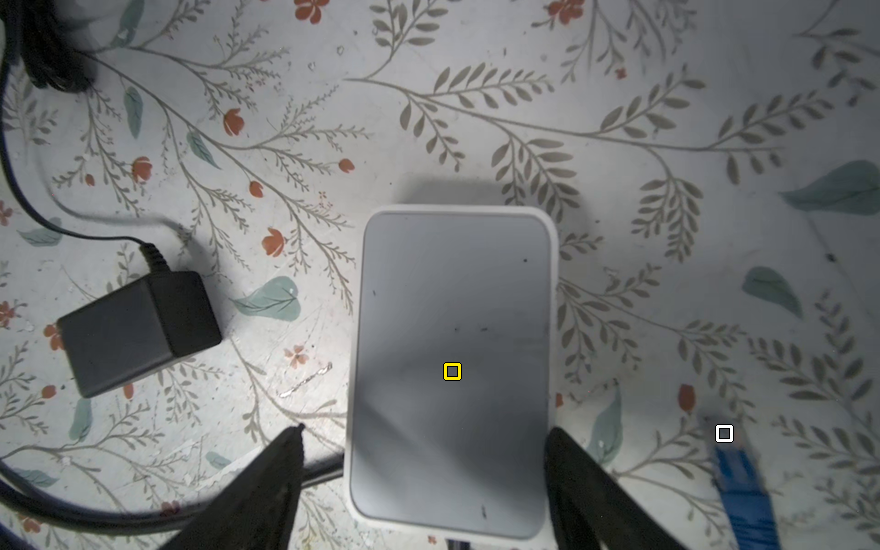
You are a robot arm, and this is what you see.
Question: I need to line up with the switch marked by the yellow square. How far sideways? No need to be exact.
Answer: Right: 1cm

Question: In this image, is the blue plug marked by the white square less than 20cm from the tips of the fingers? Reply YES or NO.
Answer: YES

